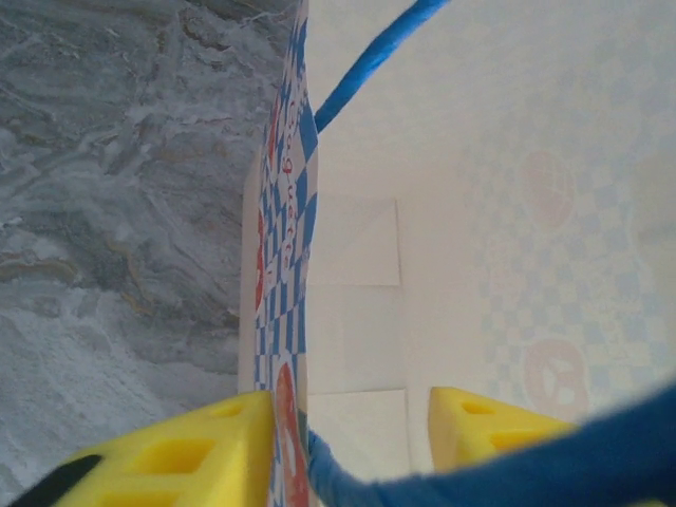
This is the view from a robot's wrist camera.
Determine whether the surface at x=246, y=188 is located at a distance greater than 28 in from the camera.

No

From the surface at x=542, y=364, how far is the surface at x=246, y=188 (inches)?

10.7 in

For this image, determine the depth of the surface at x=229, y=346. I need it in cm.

34.1 cm

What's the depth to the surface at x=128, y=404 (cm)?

30.6 cm

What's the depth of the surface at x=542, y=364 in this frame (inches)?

10.3 in

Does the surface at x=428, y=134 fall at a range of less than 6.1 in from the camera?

No

